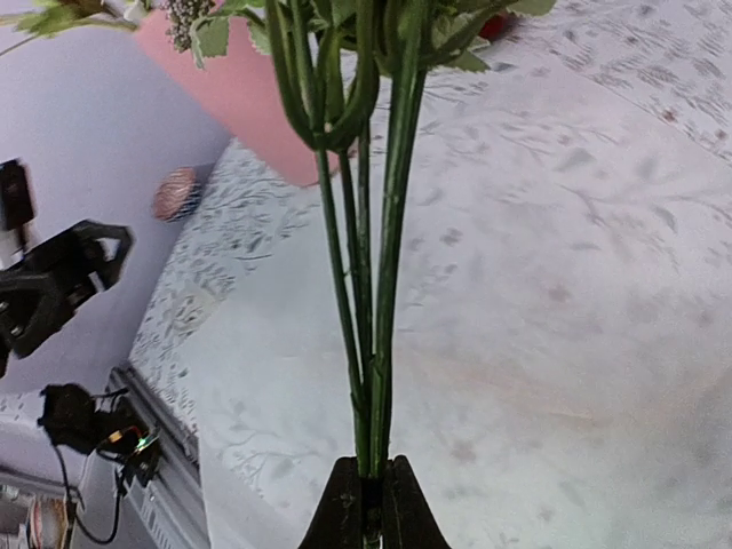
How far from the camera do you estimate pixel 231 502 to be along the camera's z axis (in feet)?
1.069

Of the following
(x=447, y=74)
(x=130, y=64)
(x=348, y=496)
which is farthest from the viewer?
(x=130, y=64)

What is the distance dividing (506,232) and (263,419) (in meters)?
0.276

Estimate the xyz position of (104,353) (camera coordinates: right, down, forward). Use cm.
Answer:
(-52.0, 16.1, 63.8)

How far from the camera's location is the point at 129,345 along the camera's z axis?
0.679 metres

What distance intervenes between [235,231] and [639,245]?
0.500 metres

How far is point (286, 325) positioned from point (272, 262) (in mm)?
96

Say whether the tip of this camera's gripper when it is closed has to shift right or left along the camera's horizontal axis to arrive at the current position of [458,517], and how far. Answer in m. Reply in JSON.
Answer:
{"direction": "right", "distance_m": 0.057}

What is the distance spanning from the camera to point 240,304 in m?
0.450

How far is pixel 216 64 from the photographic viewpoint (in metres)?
0.318

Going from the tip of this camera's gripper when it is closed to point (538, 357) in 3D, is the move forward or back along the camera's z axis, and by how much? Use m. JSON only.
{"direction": "forward", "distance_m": 0.138}

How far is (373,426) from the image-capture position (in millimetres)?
82

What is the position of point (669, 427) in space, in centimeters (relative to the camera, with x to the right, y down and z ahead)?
(17.2, 8.8, 16.3)

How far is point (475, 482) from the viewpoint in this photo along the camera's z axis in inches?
8.59

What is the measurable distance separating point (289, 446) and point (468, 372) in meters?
0.173

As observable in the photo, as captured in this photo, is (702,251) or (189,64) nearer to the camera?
(702,251)

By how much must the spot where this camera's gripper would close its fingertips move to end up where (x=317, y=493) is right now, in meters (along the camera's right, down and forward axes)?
(-0.042, 0.128, 0.187)

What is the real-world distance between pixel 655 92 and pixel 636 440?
0.278 meters

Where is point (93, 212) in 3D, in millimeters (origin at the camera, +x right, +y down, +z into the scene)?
(-518, -114, 603)

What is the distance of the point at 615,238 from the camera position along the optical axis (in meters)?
0.229

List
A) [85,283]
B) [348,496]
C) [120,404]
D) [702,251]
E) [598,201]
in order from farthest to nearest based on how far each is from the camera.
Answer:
[120,404] > [85,283] > [598,201] > [702,251] > [348,496]

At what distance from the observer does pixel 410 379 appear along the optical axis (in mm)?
280

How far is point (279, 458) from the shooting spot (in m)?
0.318

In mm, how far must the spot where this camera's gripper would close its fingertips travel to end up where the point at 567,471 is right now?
164

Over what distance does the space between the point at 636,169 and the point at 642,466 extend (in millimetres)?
205

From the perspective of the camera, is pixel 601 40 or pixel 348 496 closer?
pixel 348 496

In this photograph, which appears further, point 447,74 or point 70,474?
point 70,474
